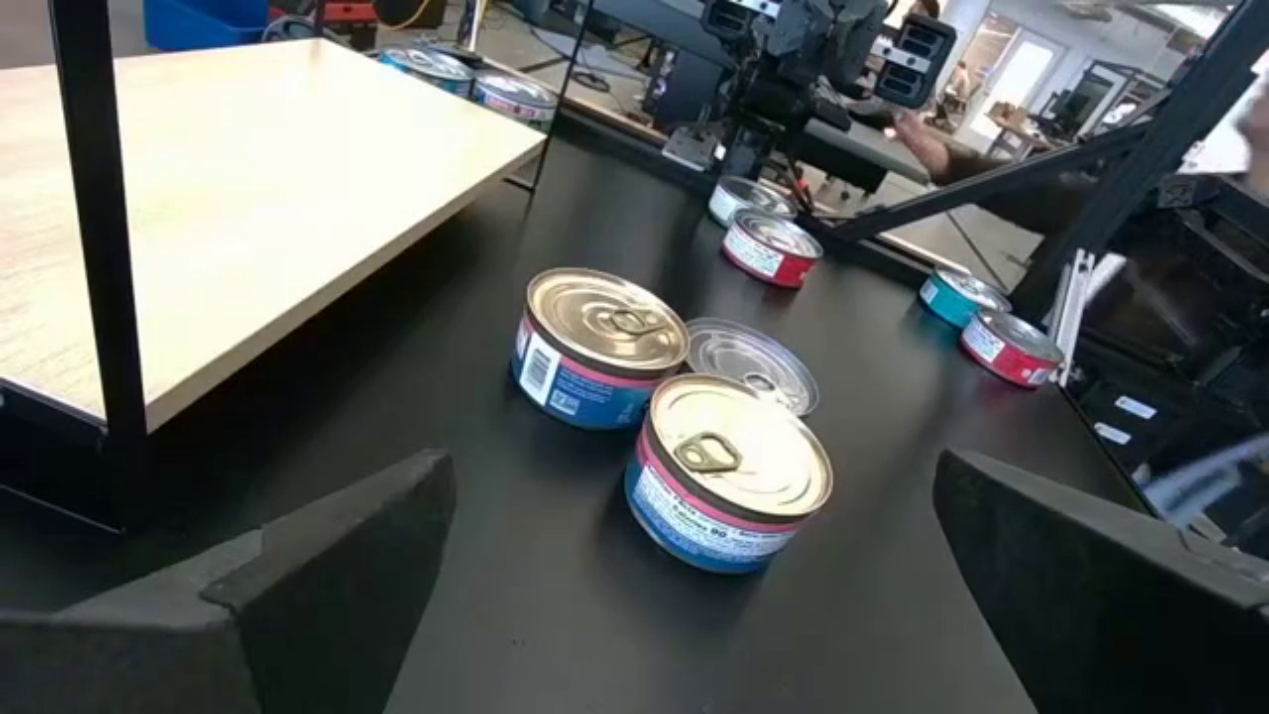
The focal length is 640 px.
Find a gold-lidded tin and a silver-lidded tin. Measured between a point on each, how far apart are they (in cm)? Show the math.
Gold-lidded tin: pixel (728, 473), depth ≈ 27.2 cm
Silver-lidded tin: pixel (738, 195), depth ≈ 64.2 cm
Gap in the image plane ≈ 22.3 cm
Depth gap = 64.2 - 27.2 = 37.0 cm
Straight-line distance = √(gap in the image plane² + depth gap²) = √(22.3² + 37.0²) = 43.2 cm
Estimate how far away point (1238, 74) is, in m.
0.58
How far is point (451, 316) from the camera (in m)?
0.37
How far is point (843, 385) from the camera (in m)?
0.47
